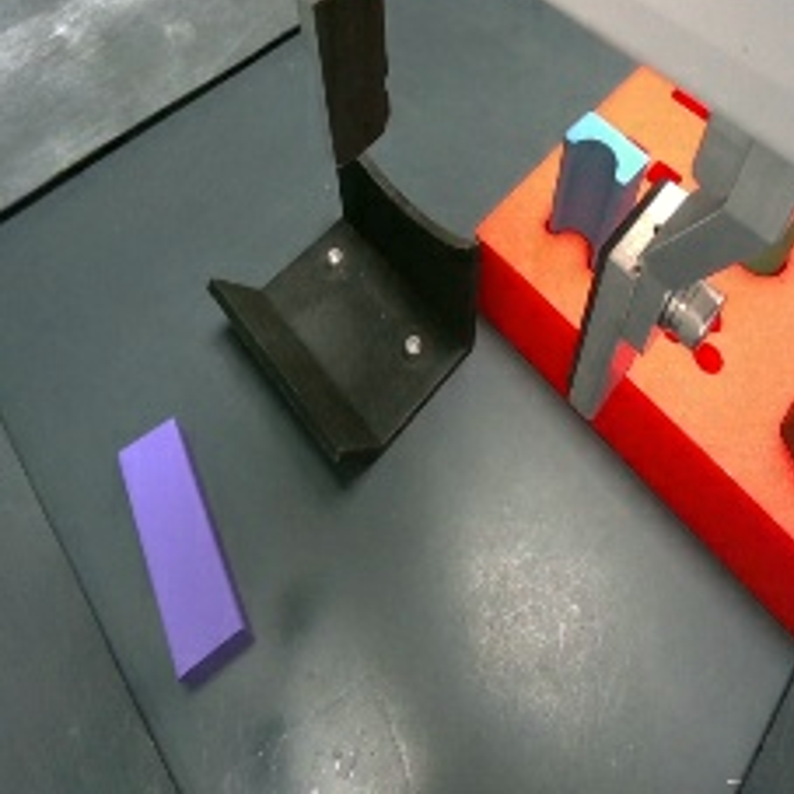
The red board at pixel column 718, row 424 and the black fixture at pixel column 351, row 320 are 21.2 cm apart.
Comparing how far the black fixture and the purple bar are from the camera, the farther is the black fixture.
From the image, the width of the purple bar is estimated at 3.4 cm.
From where the picture was taken, the red board is about 26.7 cm away.
